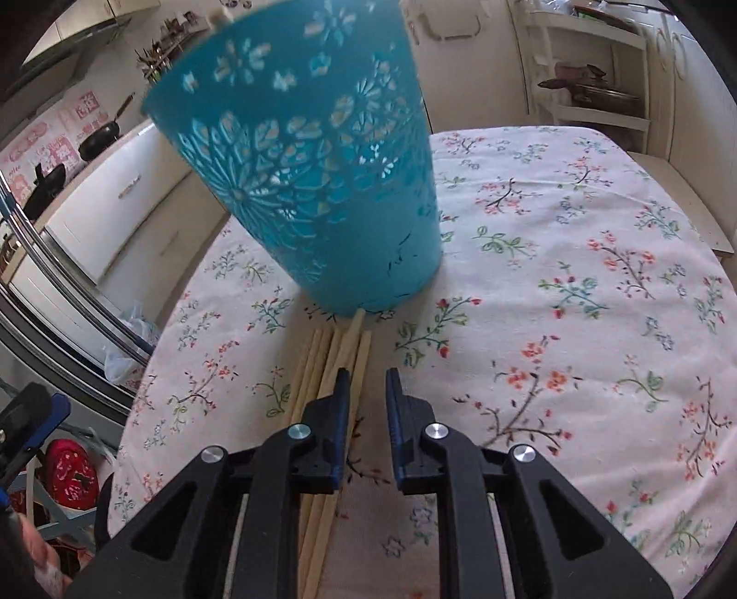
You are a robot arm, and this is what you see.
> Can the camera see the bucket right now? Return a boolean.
true
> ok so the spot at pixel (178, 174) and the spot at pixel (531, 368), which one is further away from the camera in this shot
spot at pixel (178, 174)
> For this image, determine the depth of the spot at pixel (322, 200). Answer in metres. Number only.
0.102
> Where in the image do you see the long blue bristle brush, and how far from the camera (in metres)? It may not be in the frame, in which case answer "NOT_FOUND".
NOT_FOUND
